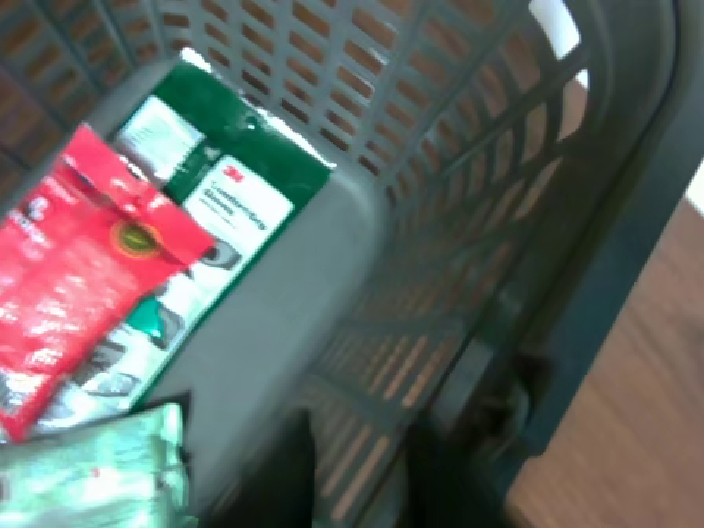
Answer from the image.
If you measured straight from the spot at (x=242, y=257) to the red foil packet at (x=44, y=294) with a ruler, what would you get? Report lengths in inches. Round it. 5
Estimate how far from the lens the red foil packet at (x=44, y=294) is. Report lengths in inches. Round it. 11
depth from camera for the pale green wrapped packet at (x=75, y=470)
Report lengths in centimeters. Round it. 29
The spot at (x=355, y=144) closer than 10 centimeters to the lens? Nope
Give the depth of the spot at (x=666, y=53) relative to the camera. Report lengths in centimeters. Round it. 13
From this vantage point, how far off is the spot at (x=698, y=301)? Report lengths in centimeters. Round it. 43
